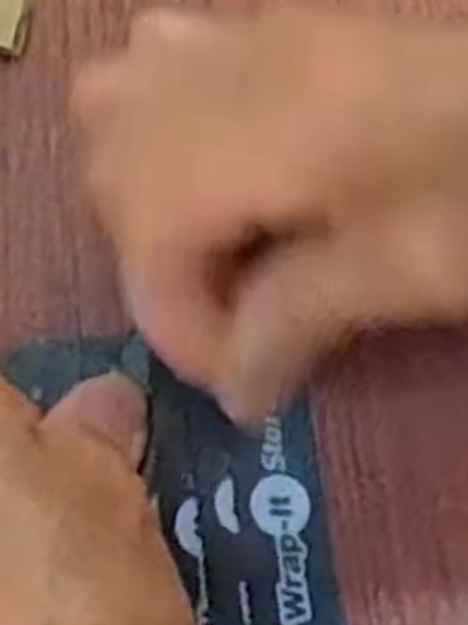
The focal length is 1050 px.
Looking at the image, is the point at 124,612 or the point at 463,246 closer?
the point at 124,612

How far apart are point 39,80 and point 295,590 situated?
0.138m

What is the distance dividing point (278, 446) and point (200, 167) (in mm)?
76

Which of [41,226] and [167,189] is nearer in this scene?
[167,189]

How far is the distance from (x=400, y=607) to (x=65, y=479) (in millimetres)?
96

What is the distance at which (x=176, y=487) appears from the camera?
23.5 centimetres

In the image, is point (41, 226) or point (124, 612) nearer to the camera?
point (124, 612)

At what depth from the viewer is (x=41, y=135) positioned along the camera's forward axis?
260mm

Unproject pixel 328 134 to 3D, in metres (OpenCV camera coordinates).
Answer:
(0.017, -0.032, 0.184)

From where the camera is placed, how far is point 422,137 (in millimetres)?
186

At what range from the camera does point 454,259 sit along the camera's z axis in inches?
7.75

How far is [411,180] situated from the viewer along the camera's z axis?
188 millimetres

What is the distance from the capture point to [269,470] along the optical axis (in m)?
0.237

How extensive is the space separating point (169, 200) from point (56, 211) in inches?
2.72

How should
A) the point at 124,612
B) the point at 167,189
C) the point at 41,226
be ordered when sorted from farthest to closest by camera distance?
the point at 41,226 → the point at 167,189 → the point at 124,612

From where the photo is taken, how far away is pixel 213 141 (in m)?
0.187

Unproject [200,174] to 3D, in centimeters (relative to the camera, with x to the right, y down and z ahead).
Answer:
(-0.6, -2.5, 18.9)

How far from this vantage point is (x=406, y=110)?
0.610 ft

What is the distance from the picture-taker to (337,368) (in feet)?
0.795

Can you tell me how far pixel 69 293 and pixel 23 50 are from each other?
67 mm

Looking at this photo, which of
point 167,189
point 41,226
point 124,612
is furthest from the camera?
point 41,226

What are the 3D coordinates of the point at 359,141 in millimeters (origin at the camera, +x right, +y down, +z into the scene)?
(22, -30, 185)

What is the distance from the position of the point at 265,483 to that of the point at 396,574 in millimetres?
35
